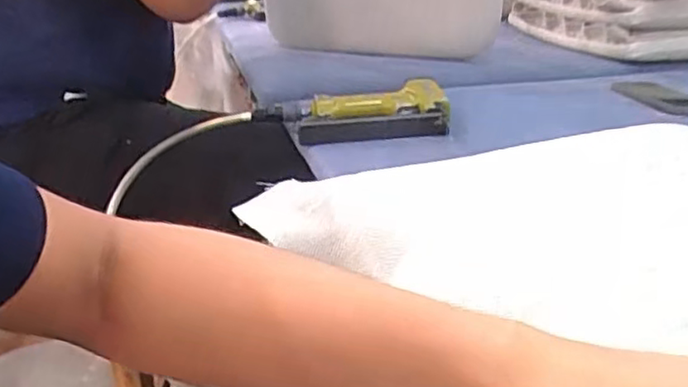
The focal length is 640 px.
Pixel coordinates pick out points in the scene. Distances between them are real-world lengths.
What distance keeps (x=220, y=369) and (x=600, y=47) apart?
3.450ft

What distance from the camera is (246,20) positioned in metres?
1.612

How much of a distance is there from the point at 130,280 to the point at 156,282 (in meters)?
0.015

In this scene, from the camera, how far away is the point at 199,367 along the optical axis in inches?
12.78

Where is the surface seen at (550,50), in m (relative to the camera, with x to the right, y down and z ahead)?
(0.419, -0.291, 1.259)

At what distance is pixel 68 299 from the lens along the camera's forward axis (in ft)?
1.146

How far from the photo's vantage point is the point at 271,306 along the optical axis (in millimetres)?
299

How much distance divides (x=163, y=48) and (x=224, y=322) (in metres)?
0.784

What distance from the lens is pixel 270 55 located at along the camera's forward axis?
3.929ft

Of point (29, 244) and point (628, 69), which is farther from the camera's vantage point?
point (628, 69)

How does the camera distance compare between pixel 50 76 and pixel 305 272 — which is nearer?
pixel 305 272

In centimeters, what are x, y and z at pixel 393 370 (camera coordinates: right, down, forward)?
(2.1, 7.2, 26.2)

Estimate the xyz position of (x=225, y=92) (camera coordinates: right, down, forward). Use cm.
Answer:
(-36.9, -32.0, 205.8)

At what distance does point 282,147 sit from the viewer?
813 mm

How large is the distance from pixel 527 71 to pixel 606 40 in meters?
0.170

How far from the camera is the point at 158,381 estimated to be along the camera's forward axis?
1.136 meters

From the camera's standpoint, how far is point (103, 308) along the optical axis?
346 mm

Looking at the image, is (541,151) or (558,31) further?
(558,31)

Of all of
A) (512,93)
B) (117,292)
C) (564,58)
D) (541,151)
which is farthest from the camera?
(564,58)

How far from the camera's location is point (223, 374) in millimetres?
321

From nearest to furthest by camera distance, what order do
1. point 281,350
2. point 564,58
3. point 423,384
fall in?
point 423,384
point 281,350
point 564,58

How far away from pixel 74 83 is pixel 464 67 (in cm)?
61.7

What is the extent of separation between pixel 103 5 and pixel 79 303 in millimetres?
710
